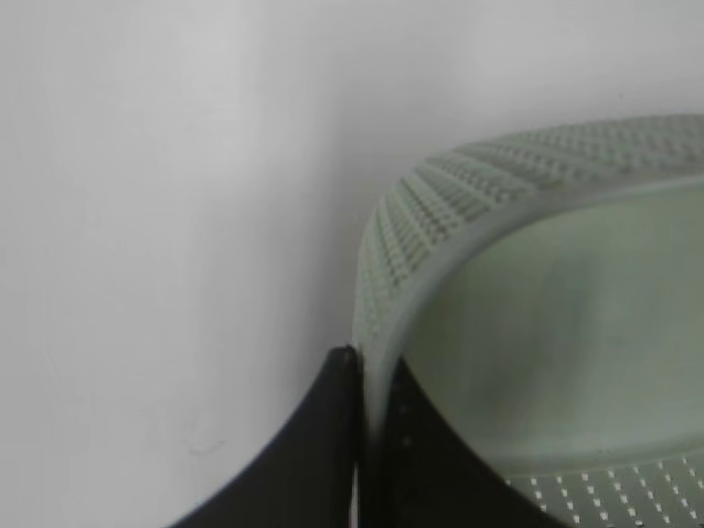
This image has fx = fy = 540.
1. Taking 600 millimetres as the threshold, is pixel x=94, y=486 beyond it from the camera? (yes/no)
No.
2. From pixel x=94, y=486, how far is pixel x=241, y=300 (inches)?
About 4.9 inches.
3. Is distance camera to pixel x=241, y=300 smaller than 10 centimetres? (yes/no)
No.
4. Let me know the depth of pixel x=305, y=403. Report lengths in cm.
About 9.3 centimetres.
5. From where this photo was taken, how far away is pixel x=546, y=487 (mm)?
About 209 millimetres.
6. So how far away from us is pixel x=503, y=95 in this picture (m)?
About 0.217 metres.
